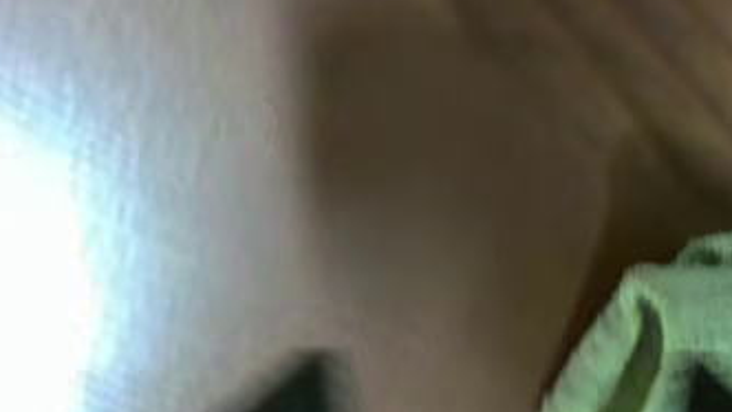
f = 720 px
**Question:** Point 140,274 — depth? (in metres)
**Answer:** 0.163 metres

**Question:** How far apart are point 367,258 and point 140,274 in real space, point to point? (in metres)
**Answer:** 0.048 metres

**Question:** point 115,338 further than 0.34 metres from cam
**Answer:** no

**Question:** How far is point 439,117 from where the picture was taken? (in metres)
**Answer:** 0.166 metres

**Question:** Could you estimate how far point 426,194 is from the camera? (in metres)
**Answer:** 0.171 metres

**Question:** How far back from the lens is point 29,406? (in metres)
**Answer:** 0.166 metres

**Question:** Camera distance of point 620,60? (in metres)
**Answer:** 0.171 metres

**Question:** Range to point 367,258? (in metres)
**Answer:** 0.172 metres

